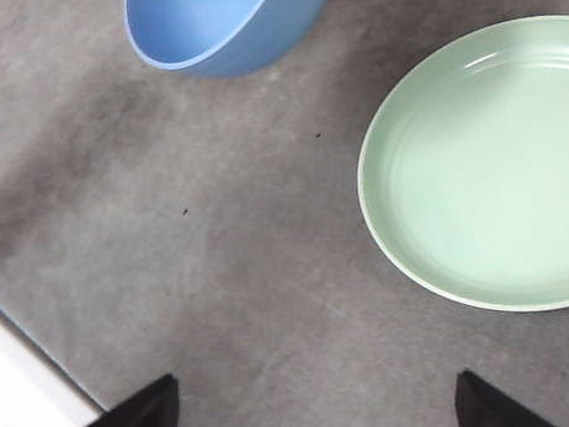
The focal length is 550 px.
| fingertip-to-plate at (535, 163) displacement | Right 14 centimetres, up 0 centimetres, forward 24 centimetres |
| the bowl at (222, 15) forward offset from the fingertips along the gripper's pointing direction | 29 centimetres |
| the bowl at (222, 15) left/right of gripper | Left |
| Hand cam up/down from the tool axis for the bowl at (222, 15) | Up |
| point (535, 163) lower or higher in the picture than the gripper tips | Higher |
